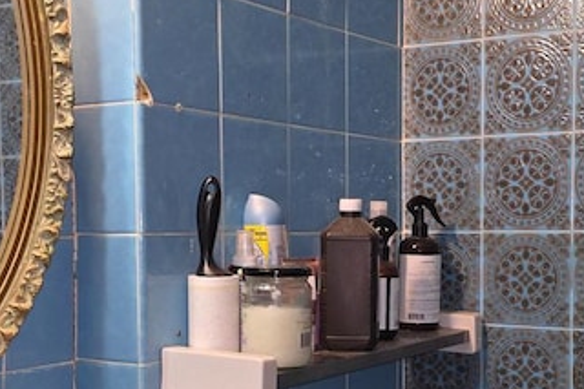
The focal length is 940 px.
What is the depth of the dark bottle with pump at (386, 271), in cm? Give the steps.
Edges: (383, 205), (392, 338)
True size ≈ 21.0 cm
Apparent size = √((392 - 383)² + (338 - 205)²) = 133 px
Distance from the camera = focal length × true size / apparent size = 940 × 21.0 / 133 = 148.4 cm
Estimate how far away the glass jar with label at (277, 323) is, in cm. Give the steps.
Edges: (281, 266), (281, 369)
True size ≈ 13.3 cm
Apparent size = 369 - 266 = 103 px
Distance from the camera = focal length × true size / apparent size = 940 × 13.3 / 103 = 121.4 cm
